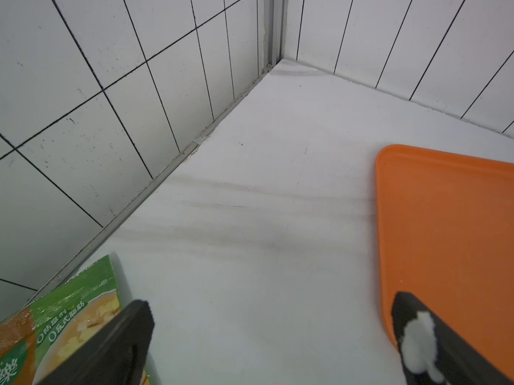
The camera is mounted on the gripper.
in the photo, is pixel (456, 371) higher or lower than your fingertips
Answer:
Lower
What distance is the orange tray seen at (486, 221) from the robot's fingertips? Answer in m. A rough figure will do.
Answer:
0.31 m
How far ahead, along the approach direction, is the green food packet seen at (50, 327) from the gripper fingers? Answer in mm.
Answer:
66 mm
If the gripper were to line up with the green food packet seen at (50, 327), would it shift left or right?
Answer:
Left
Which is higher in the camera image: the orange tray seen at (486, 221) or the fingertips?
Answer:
The orange tray seen at (486, 221)
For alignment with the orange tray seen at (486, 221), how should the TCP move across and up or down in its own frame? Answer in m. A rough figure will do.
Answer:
0.25 m to the right, 0.08 m down
